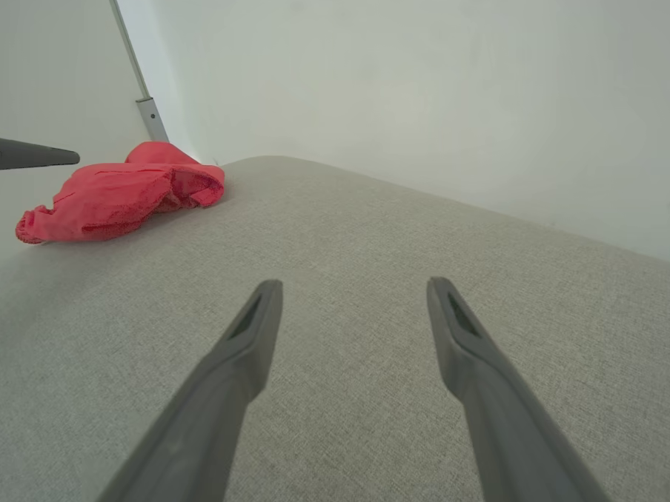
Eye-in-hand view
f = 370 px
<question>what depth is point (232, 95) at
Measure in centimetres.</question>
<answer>91.1 centimetres</answer>
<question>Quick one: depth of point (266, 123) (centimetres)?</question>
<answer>86.6 centimetres</answer>
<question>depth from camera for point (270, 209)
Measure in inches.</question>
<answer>16.7 inches</answer>
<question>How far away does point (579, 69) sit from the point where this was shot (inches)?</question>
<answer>16.1 inches</answer>
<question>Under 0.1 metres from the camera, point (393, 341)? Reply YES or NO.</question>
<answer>NO</answer>
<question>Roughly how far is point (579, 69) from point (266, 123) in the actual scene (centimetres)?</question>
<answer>63.7 centimetres</answer>
